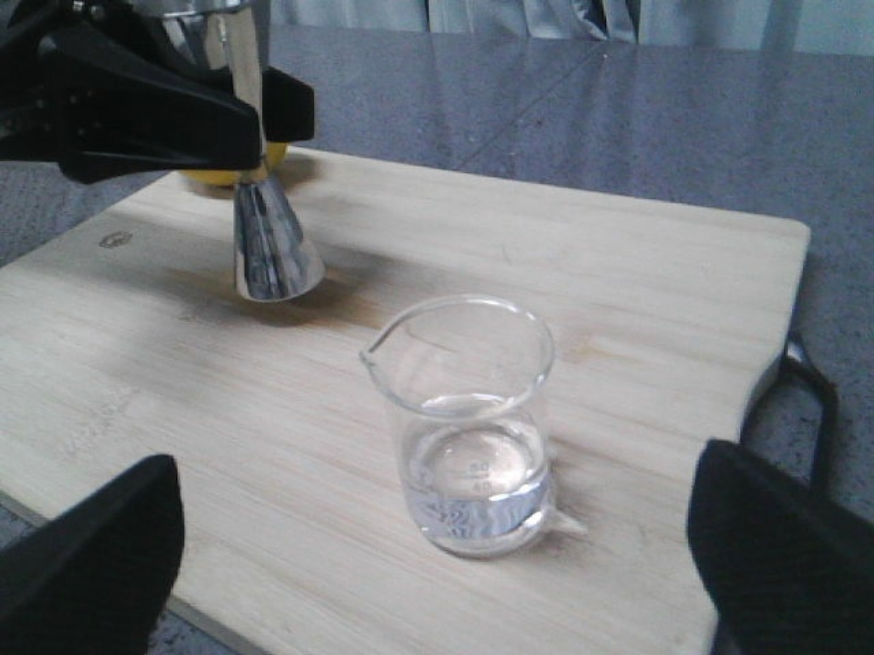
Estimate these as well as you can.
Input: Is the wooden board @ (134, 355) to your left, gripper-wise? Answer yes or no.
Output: Yes.
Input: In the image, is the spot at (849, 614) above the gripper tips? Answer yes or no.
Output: No.
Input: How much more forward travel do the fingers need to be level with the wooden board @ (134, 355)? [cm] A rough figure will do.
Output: 16 cm.
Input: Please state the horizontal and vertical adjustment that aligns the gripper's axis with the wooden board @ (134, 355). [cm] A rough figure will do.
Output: 13 cm to the left, 4 cm down.
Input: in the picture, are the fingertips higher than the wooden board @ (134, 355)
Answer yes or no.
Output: No.
